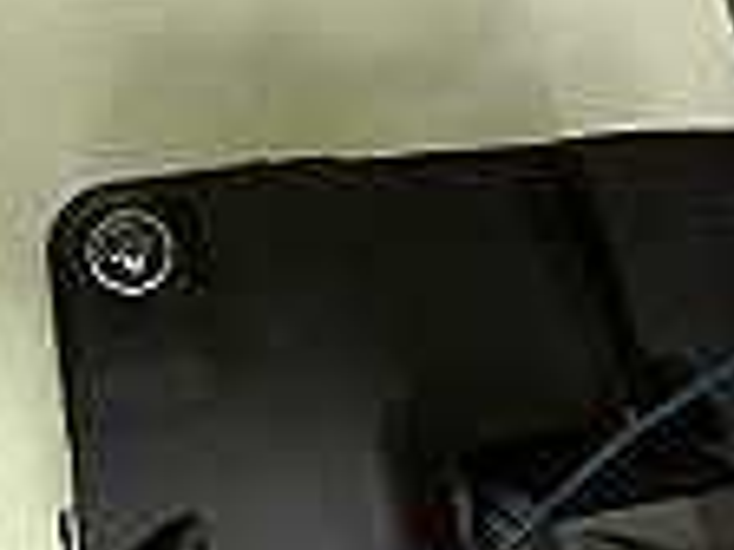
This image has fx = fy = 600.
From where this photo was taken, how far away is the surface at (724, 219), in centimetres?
53.2
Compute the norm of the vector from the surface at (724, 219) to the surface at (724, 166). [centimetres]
4.7
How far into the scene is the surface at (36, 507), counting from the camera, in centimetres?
57.7
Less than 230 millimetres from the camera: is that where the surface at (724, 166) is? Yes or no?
No
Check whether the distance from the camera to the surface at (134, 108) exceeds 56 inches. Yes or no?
No
